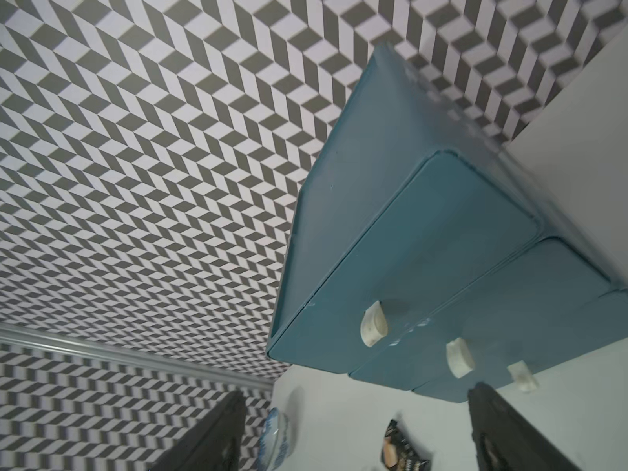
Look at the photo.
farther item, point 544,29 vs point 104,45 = Point 104,45.
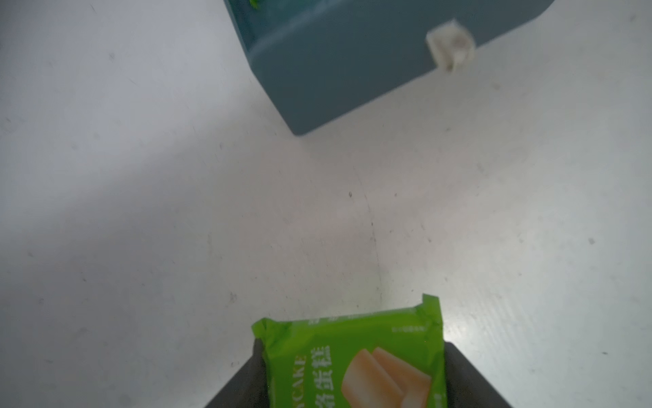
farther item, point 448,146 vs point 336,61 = Point 448,146.
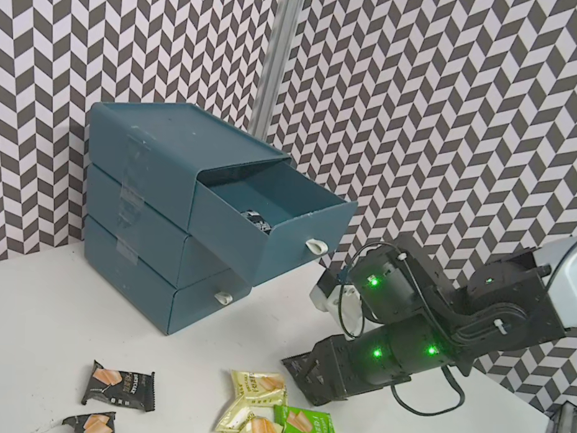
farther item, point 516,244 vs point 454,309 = Point 516,244.
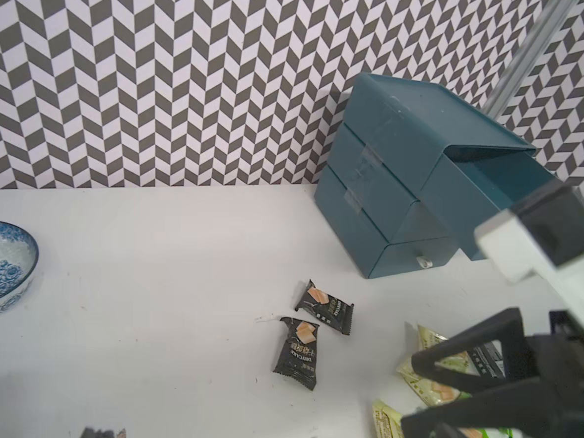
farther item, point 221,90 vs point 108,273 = Point 221,90.
